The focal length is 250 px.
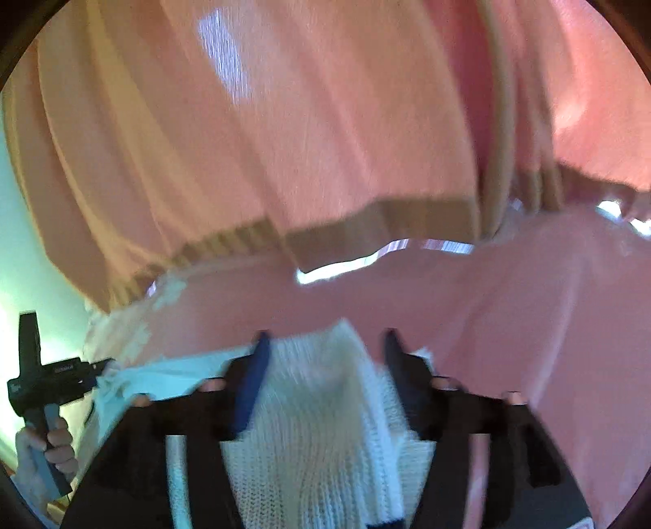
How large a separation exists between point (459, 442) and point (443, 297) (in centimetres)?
21.0

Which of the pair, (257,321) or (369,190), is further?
(257,321)

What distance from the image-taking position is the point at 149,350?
0.346 meters

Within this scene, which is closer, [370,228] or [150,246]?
[370,228]

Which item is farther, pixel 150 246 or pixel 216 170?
pixel 150 246

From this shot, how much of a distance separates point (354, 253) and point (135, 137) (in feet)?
1.285

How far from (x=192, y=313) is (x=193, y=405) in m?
0.363

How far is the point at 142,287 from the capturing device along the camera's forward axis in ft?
1.561

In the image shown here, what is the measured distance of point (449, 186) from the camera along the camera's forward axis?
0.761 ft

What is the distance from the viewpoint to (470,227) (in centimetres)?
25.8

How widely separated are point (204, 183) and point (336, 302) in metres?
0.261

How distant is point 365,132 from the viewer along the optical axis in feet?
0.708

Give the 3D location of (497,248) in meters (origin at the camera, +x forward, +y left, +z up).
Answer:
(0.254, -0.206, 0.028)

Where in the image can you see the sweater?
[321,427]

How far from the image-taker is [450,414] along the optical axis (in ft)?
0.201

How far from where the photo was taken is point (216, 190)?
0.338 metres

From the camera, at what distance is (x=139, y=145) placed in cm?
27.7

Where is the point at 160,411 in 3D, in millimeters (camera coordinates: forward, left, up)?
(60, 56, -47)
